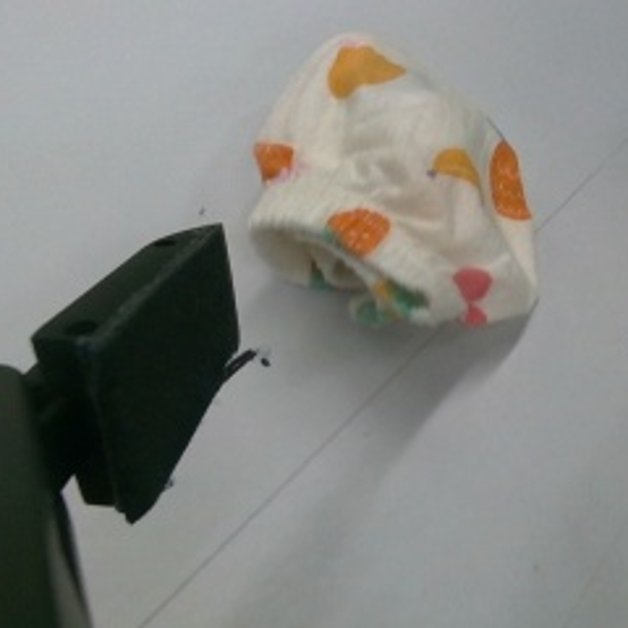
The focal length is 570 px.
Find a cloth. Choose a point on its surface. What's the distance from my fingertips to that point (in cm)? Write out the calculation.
Where the fingertips would meet: pixel (446, 324), depth ≈ 11.2 cm
Cloth: pixel (396, 184), depth ≈ 17.7 cm
Ahead = object depth − fingertip depth = 17.7 − 11.2 = 6.5 cm
Right of the fingertips ≈ -1.0 cm
Down from the fingertips ≈ -4.2 cm
Straight-line distance = √(ahead² + right² + down²) = √(6.5² + (-1.0)² + (-4.2)²) = 7.8 cm
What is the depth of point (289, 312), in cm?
21.4
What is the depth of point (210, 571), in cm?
16.6
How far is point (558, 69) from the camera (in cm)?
31.5
